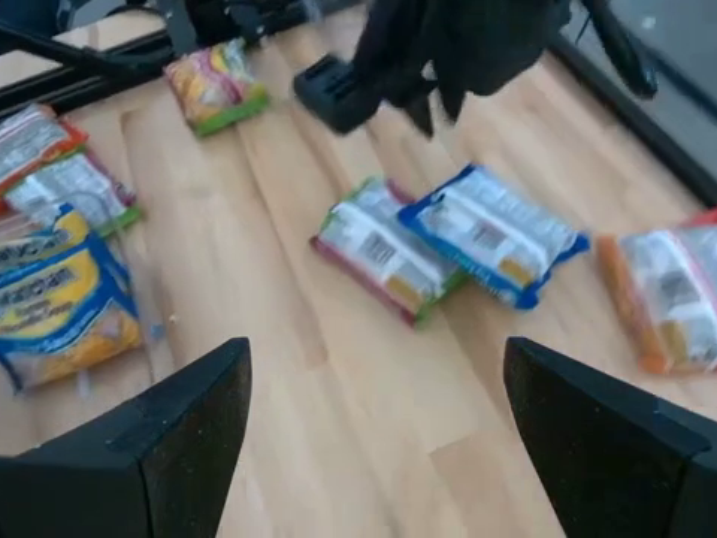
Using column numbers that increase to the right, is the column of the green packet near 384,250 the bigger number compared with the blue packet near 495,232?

no

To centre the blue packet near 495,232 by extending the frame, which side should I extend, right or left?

right

